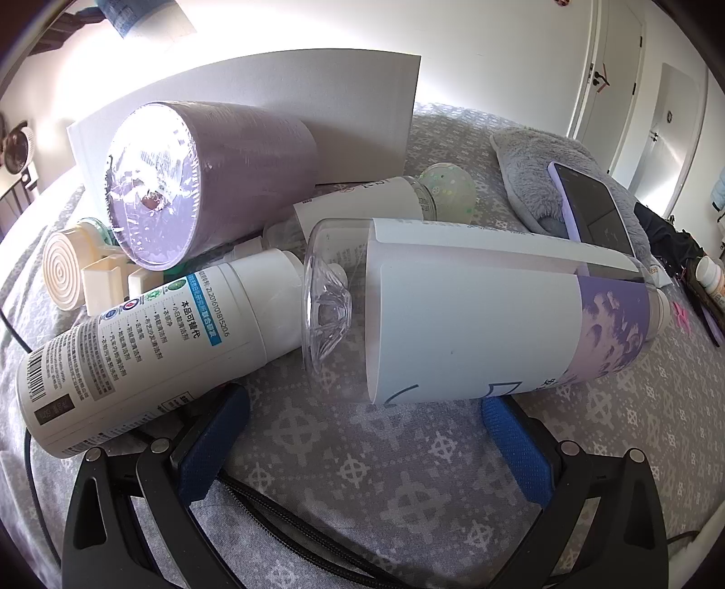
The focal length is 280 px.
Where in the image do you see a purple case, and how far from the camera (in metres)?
[589,204], 0.176 metres

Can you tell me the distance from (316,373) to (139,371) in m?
0.06

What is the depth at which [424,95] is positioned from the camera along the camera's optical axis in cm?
99.2

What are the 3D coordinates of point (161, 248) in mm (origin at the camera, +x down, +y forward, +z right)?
(-25, 92, -84)

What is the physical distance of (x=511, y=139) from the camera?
0.26m

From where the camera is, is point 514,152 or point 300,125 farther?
point 514,152

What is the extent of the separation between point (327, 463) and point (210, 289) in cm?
7.7

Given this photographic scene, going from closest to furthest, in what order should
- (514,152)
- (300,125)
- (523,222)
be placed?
(300,125) < (523,222) < (514,152)

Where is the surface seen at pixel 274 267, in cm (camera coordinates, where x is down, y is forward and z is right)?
(-1.5, 10.0, -3.3)

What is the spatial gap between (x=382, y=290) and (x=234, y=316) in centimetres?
5.1

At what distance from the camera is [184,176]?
75mm

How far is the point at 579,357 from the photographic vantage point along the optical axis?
0.08 metres

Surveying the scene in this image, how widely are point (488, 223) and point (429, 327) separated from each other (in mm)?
165

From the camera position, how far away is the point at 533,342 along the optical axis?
0.240ft

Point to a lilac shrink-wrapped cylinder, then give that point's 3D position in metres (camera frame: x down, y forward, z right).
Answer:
(200, 181), at (-0.043, 0.076, -0.056)

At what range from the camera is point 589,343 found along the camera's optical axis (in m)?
0.07

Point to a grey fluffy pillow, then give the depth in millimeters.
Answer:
(530, 172), 202 millimeters

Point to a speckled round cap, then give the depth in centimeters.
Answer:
[451,192], 16.1 centimeters

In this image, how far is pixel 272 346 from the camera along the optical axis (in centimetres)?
9.9

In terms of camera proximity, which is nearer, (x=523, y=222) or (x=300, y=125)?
(x=300, y=125)

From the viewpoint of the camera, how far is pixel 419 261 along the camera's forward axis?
2.84 inches
